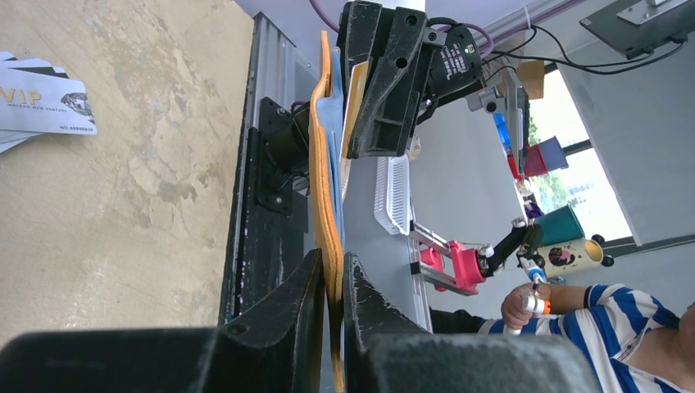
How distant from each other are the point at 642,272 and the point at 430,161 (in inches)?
62.47

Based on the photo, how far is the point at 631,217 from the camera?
2282mm

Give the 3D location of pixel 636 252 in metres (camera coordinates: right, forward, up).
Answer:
(1.817, 2.232, -0.339)

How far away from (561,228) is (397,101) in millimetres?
2476

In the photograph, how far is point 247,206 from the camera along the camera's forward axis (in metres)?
0.48

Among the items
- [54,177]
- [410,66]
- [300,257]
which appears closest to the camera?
[410,66]

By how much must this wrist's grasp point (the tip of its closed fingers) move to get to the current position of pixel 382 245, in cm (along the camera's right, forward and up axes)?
(7.3, 63.9, -7.7)

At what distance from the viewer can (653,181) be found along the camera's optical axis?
2.26 metres

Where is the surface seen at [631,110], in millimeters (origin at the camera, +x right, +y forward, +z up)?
(1928, 2410, 615)

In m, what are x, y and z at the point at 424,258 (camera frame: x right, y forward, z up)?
(0.195, 0.966, -0.161)

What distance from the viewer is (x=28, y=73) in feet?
0.96

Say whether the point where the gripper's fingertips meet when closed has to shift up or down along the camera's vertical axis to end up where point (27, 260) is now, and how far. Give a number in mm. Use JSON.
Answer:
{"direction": "down", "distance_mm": 24}

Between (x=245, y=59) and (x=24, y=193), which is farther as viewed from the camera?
(x=245, y=59)

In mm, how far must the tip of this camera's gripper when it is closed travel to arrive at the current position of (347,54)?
147

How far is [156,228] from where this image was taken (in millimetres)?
370

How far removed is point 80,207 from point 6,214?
0.05 meters

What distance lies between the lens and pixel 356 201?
2.497 ft

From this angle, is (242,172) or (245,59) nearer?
(242,172)

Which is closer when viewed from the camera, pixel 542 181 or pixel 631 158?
pixel 631 158

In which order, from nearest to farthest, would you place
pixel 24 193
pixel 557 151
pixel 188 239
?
pixel 24 193
pixel 188 239
pixel 557 151

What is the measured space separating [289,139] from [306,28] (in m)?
0.32

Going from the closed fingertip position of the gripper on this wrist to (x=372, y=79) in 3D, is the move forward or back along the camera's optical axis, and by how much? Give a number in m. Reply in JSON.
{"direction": "forward", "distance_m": 0.074}

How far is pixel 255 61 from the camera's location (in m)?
0.61

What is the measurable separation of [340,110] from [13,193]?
0.987ft

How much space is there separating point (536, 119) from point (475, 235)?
3.610ft

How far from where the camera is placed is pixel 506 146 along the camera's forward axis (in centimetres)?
263.0

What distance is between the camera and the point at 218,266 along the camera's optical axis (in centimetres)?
42.0
